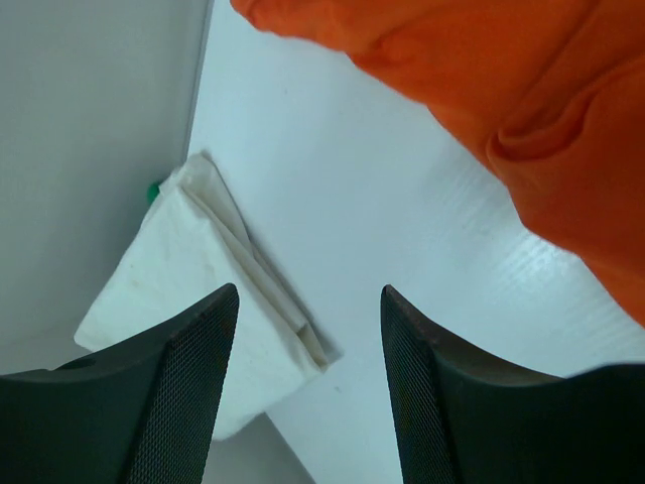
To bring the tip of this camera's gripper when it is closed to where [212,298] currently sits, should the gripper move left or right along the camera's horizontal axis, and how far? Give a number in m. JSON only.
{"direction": "left", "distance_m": 0.029}

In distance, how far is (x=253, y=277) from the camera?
364mm

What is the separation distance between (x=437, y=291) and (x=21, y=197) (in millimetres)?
377

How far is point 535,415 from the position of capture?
0.149ft

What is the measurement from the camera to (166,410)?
0.083m

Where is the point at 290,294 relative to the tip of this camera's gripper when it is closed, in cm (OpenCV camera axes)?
(-2.4, 2.9, 22.1)

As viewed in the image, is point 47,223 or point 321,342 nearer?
point 321,342

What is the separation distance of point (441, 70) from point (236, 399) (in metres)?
0.340

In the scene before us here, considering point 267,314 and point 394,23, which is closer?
point 394,23

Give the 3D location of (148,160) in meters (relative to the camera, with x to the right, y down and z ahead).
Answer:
(-0.194, -0.095, 0.439)

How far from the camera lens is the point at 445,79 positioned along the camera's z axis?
19.9 cm

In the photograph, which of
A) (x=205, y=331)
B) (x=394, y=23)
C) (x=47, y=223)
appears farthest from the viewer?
(x=47, y=223)

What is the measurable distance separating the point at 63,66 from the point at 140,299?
22.5 centimetres

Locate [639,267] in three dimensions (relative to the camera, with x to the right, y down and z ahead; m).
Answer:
(0.130, 0.009, 0.161)

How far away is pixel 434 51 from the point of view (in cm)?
19.9

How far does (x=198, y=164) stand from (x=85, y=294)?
0.280m

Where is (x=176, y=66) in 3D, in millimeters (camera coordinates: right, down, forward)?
(-140, -172, 377)

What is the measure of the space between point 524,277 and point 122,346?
0.657 ft

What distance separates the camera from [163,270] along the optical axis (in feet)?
1.292

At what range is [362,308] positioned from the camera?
1.015 feet

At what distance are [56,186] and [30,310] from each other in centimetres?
19.0

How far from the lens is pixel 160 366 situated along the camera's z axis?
0.261 feet

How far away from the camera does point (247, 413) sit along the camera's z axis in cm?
38.9

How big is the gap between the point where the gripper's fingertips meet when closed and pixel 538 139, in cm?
12.0

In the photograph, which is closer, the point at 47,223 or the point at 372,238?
the point at 372,238

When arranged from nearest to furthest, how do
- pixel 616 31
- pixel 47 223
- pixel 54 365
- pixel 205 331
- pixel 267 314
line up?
1. pixel 205 331
2. pixel 616 31
3. pixel 267 314
4. pixel 47 223
5. pixel 54 365

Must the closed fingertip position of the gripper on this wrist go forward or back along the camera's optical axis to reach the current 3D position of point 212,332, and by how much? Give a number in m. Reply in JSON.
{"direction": "back", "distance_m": 0.036}
